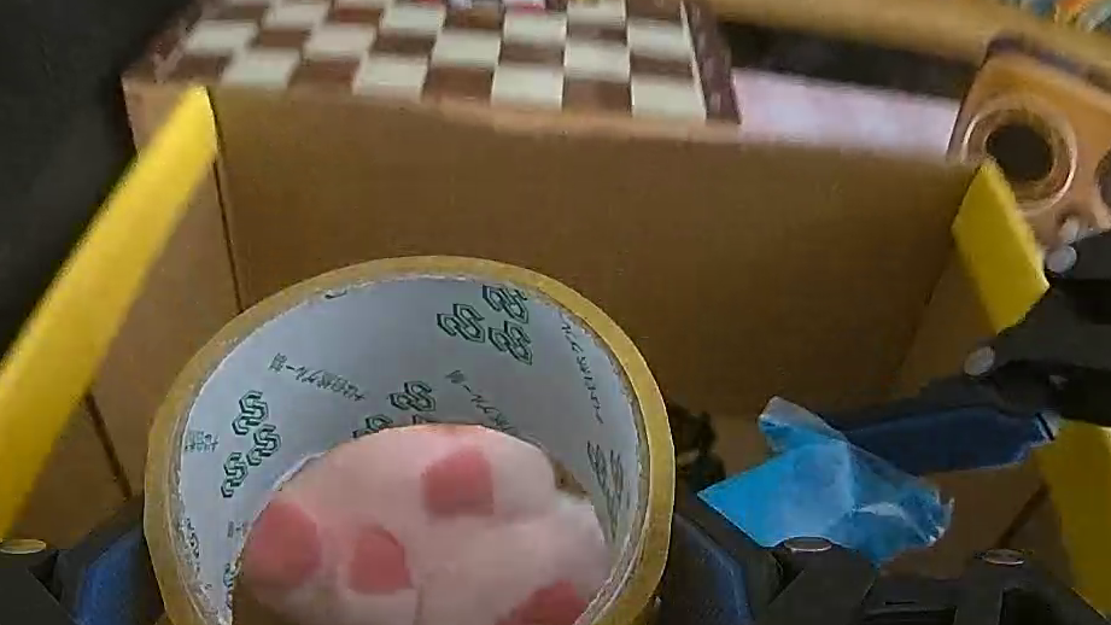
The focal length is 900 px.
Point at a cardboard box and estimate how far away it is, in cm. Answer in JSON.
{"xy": [823, 279], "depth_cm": 25.6}
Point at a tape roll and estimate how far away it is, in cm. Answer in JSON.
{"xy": [387, 344], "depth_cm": 15.6}
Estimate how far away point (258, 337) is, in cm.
14.4
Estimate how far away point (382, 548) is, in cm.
20.2
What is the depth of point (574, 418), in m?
0.144
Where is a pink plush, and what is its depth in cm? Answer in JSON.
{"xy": [433, 552], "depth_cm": 20.0}
